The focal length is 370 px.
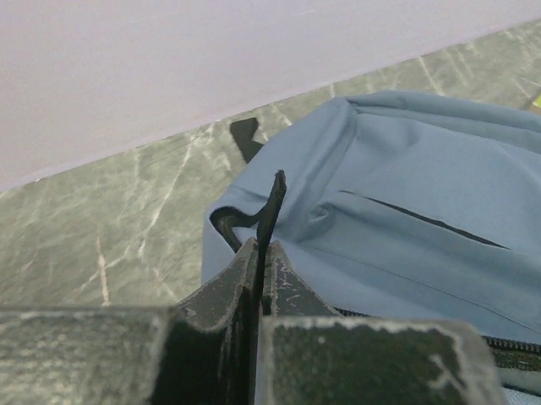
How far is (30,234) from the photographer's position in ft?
1.35

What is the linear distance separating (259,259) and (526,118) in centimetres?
36.5

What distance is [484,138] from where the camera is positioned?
0.34 m

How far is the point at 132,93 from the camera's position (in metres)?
0.43

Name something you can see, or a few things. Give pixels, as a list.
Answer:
- thin black strap [271,203]

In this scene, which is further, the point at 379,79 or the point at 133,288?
the point at 379,79

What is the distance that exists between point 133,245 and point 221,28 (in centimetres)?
25.9

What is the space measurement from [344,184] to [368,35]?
272mm

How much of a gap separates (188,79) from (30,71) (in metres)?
0.16

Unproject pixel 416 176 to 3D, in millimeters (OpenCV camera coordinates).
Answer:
(128, -22, 315)

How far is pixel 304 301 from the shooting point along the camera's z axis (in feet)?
0.28

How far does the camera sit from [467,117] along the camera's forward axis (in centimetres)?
37.1

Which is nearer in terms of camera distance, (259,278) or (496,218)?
(259,278)

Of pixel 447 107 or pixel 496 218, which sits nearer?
pixel 496 218

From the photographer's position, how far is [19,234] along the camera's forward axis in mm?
413

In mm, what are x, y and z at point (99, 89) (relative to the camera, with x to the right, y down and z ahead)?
(-191, -126, 412)

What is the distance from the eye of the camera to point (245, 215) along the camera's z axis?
0.992 ft

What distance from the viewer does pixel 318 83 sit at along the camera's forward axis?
518 millimetres
